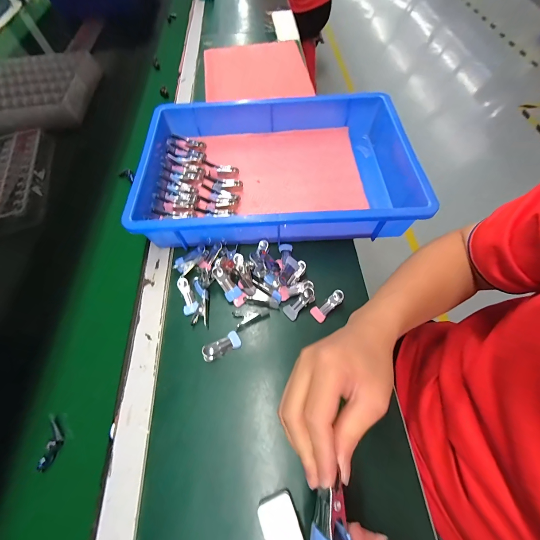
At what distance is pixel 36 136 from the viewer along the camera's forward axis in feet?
1.695

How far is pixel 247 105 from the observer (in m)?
0.467

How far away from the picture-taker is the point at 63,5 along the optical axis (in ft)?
2.629

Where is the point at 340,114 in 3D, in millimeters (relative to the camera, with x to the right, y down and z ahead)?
(137, -302, 481)

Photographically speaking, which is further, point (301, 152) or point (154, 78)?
point (154, 78)

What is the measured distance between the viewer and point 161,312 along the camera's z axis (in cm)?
36.5

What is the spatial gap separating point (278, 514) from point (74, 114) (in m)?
0.824

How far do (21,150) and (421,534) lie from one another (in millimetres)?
876

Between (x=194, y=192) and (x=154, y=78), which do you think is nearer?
(x=194, y=192)

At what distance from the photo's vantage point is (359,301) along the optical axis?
0.373 meters

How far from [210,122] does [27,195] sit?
0.366m

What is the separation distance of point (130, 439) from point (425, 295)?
14.87 inches

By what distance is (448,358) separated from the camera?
35.0 cm

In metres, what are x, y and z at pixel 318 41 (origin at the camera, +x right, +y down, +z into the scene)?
(0.261, -1.234, 1.338)

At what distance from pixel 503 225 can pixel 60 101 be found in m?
0.848

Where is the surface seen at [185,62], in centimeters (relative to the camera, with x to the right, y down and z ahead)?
(-22.8, -55.9, 66.4)

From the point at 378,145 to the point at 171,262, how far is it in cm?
44.6

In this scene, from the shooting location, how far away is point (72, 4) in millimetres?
804

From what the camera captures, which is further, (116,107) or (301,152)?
(116,107)

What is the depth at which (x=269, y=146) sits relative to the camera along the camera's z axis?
499mm

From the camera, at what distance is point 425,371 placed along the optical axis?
36.5 cm

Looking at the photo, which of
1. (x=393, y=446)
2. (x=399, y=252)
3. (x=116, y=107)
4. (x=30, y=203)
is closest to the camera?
(x=393, y=446)

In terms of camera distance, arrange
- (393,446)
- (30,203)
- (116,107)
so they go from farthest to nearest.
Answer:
(116,107), (30,203), (393,446)
